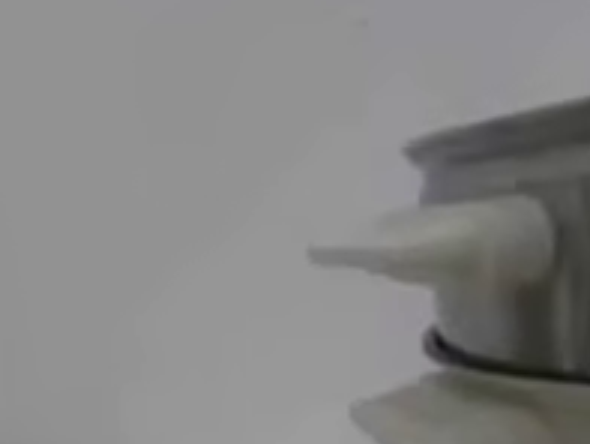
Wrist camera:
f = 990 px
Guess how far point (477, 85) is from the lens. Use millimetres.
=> 752 mm
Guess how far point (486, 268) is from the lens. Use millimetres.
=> 280 mm
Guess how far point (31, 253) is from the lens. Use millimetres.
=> 718 mm
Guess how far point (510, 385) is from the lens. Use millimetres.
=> 286 mm
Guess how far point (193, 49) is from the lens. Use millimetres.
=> 732 mm
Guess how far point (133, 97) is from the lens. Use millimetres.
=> 727 mm
